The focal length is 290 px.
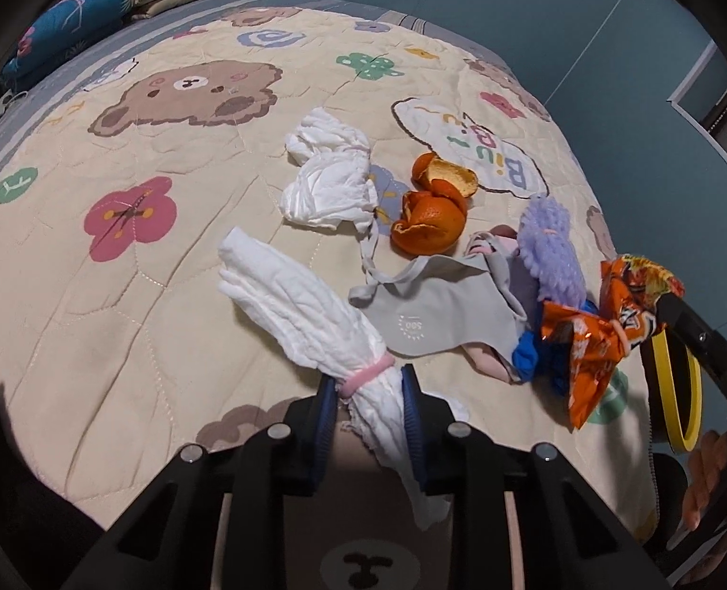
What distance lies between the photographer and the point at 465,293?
16.5 cm

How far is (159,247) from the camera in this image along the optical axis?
14.4 cm

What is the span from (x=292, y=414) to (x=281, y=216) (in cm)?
12.9

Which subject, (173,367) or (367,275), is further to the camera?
(367,275)

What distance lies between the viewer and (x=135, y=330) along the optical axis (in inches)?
4.68

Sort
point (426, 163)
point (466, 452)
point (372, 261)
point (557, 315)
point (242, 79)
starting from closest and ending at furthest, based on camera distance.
point (466, 452)
point (557, 315)
point (372, 261)
point (426, 163)
point (242, 79)

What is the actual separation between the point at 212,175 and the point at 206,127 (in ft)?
0.253

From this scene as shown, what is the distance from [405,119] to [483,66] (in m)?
0.409

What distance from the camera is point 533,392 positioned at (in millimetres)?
159

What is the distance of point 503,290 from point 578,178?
34.6 cm

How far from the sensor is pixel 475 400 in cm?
14.7

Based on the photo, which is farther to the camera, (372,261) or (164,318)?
(372,261)

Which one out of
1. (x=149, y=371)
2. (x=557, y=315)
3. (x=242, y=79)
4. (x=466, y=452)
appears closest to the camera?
(x=466, y=452)

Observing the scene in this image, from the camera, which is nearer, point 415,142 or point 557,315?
point 557,315

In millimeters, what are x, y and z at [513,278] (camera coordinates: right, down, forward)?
(93, -11, 164)

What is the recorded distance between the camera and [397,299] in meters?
0.164

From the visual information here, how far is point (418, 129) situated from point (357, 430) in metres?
0.281

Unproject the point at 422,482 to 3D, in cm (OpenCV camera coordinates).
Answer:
(1.6, 5.1, 6.7)

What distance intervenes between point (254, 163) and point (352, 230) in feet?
0.319

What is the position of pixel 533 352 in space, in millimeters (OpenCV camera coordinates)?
(98, 33, 146)

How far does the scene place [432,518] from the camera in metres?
0.089

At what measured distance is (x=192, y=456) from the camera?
2.37 inches

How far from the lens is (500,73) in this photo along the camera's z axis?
455 mm
